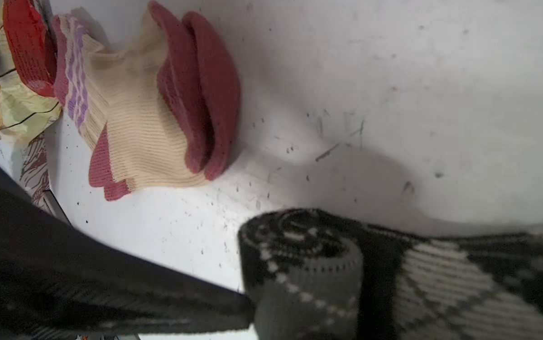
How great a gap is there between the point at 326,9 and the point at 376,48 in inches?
0.91

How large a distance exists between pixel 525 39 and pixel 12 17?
0.518 m

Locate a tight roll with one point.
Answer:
(306, 278)

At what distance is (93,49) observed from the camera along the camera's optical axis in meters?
0.270

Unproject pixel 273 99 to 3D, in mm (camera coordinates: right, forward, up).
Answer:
(2, 121, 25)

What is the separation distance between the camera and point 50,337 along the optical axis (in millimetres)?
102

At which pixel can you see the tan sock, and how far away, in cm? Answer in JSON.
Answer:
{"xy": [147, 108], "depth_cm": 19.9}

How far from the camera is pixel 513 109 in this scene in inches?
2.28

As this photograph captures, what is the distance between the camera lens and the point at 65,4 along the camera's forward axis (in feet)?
1.218

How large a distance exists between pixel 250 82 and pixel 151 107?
87mm

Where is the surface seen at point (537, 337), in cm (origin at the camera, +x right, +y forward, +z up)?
(5.3, 5.0, -3.1)

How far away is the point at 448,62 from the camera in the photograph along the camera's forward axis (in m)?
0.068

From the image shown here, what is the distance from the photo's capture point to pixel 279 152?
0.121 m

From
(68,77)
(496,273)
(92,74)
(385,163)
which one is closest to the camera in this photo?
(496,273)

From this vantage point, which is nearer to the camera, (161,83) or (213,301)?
(213,301)

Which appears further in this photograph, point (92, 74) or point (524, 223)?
point (92, 74)

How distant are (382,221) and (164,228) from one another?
0.171 meters

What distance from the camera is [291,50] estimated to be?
0.110 meters

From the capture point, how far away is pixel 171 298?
0.068 meters
